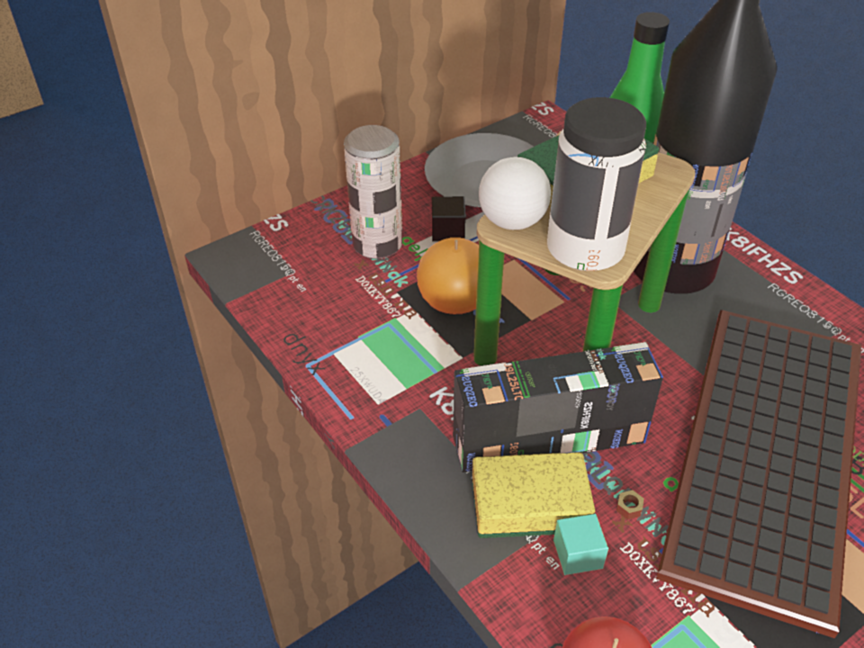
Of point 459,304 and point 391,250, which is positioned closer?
point 459,304

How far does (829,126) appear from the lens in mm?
2764

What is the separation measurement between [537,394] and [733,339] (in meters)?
0.245

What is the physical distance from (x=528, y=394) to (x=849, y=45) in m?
2.933

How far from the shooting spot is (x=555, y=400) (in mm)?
715

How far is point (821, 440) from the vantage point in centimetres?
76.6

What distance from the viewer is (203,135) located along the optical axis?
0.885 m

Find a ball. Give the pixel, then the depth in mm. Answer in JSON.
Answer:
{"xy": [515, 193], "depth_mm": 691}

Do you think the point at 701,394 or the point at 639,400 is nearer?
the point at 639,400

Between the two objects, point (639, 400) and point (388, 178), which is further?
point (388, 178)

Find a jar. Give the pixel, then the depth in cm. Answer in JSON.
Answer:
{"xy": [596, 183], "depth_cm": 63.2}

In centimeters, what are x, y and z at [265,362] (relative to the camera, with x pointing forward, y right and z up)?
(87.0, -16.0, -3.7)

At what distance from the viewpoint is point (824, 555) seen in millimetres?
687

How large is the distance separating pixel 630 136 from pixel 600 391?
208mm

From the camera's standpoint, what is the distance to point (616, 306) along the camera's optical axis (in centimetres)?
71.6

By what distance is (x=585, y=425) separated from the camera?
29.36 inches

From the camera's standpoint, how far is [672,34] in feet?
10.378

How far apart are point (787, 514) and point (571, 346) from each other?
0.800 feet

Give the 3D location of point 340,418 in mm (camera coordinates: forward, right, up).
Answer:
(802, -81, -84)
